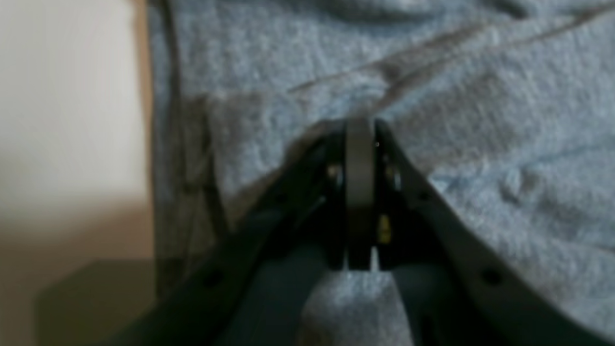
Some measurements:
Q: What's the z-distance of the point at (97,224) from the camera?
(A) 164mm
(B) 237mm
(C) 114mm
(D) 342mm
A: (C)
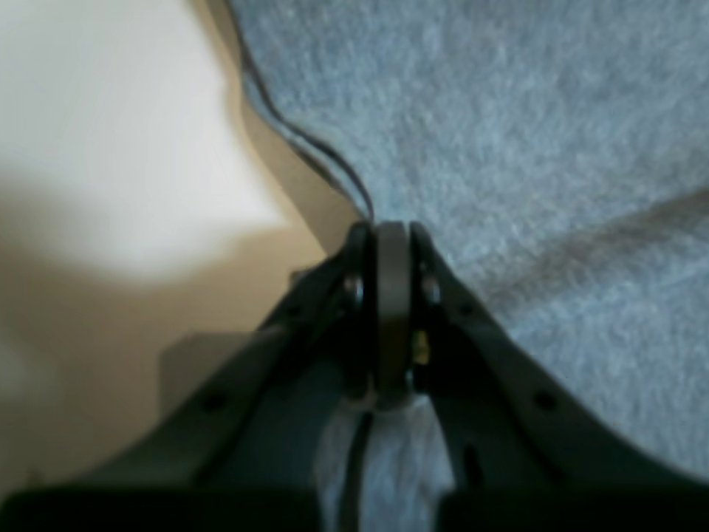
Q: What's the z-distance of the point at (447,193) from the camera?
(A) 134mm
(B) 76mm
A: (A)
